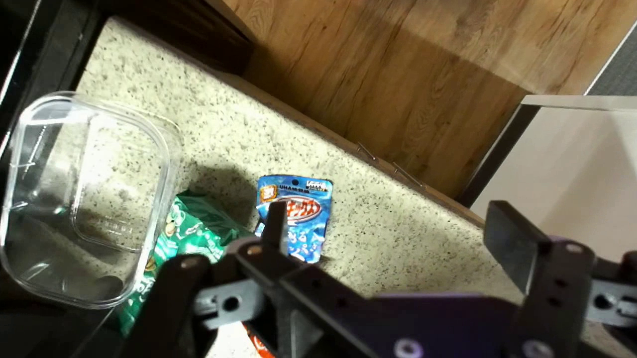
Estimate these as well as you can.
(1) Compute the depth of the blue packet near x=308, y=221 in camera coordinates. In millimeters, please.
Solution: 399 mm
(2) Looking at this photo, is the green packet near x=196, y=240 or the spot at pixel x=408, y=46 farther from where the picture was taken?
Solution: the spot at pixel x=408, y=46
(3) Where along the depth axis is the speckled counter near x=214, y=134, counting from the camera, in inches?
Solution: 15.7 in
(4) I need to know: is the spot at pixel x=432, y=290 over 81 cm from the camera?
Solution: no
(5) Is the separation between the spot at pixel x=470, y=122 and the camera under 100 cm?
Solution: no
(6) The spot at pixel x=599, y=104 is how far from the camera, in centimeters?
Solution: 95.0 cm
